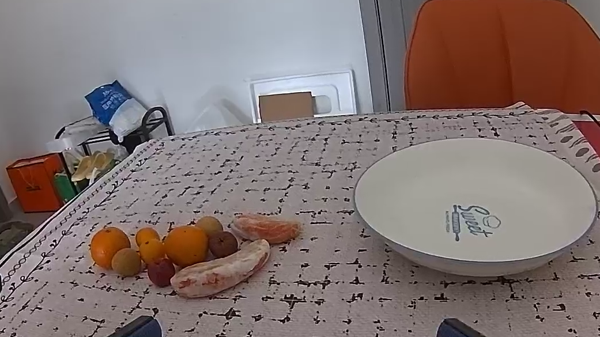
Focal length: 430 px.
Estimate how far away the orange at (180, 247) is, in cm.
37.3
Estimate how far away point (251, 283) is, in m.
0.334
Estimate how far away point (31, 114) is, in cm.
220.6
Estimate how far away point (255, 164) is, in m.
0.530
